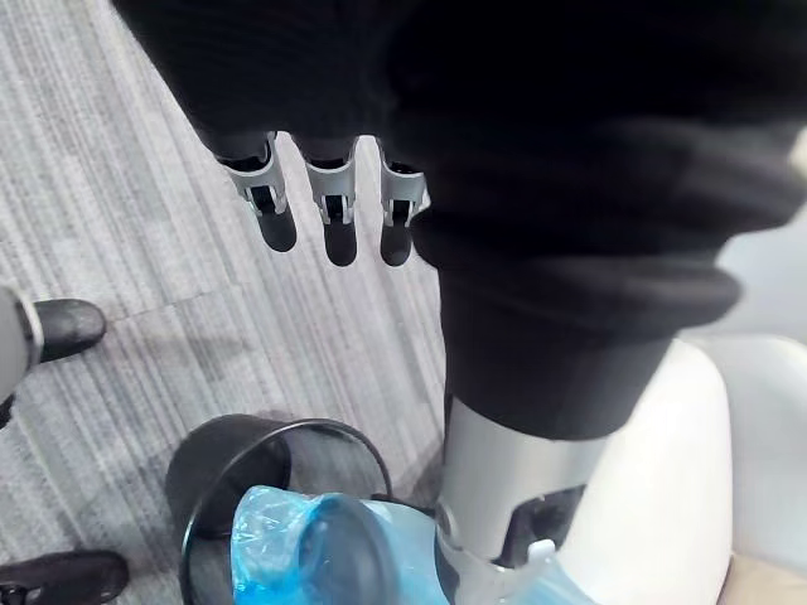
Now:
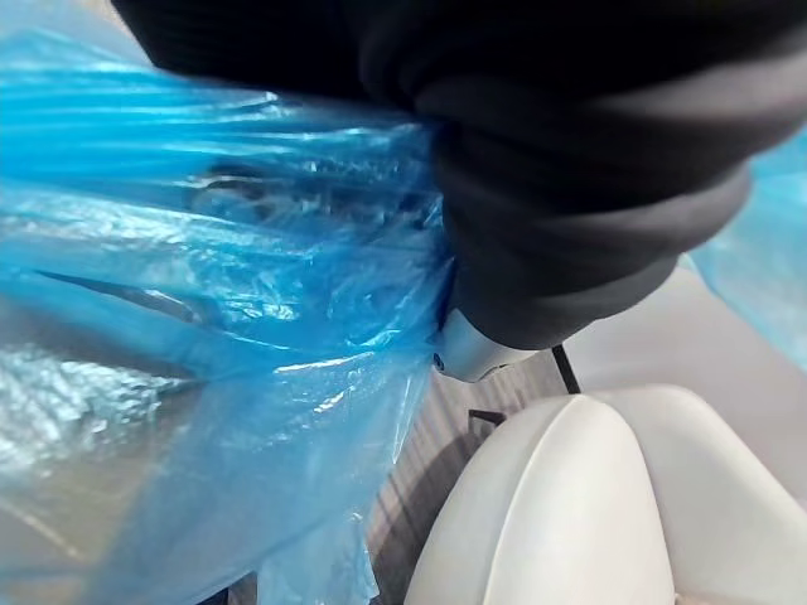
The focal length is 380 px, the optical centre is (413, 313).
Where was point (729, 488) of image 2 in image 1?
out of view
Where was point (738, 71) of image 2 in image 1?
moved
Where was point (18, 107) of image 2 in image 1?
out of view
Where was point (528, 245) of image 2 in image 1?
on the gripper
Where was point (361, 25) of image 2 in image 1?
on the gripper
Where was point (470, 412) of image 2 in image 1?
hidden
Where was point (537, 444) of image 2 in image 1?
hidden
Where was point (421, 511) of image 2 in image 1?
hidden
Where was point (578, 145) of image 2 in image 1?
on the gripper
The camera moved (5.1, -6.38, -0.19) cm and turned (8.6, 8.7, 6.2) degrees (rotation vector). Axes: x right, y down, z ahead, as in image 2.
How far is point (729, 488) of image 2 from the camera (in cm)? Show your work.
Same point in image 1: out of view, so can't triangulate
Depth by eye ≈ 78.5 cm
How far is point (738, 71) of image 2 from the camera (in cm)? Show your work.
Same point in image 1: it moved, so can't triangulate
Depth by eye ≈ 5.0 cm
